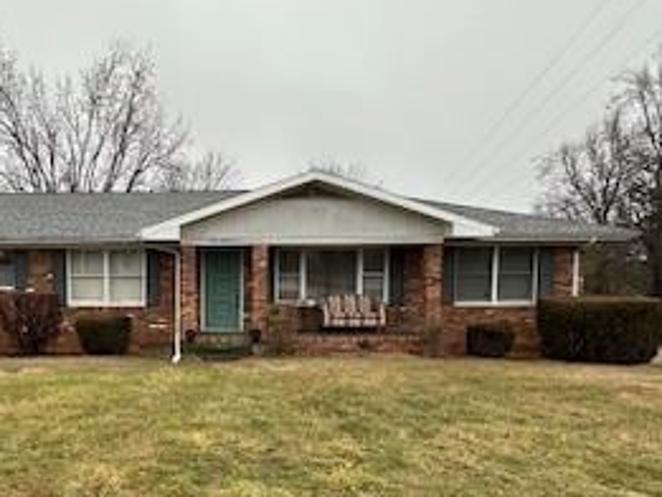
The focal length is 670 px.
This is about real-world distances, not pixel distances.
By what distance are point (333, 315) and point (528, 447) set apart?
28.5ft

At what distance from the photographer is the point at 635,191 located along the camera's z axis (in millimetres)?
36999

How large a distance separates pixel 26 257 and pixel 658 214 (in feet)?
101

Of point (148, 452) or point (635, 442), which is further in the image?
point (635, 442)

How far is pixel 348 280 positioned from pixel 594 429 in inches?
342

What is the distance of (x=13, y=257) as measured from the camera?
14186 mm

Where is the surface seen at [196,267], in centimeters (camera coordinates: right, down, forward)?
(-312, 46, 1499)

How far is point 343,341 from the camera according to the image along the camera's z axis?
15010mm

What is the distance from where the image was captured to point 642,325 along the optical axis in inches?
595

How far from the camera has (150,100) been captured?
107 feet

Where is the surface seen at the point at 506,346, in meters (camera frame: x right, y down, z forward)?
(3.53, 2.21, 15.54)

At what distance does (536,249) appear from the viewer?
16646mm

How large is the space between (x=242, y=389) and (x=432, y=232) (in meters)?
7.31

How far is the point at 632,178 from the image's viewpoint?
3734 cm

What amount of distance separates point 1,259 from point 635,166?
1248 inches

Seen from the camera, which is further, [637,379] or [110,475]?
[637,379]

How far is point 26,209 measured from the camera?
1630 centimetres

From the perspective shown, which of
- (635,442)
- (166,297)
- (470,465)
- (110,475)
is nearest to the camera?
(110,475)

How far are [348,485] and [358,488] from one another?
9cm

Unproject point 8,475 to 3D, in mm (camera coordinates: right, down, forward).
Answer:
(-2494, 1755, 4658)

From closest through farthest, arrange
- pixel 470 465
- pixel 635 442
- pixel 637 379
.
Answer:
pixel 470 465 < pixel 635 442 < pixel 637 379

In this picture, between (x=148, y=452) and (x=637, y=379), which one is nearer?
(x=148, y=452)

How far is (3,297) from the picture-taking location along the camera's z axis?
13187 millimetres
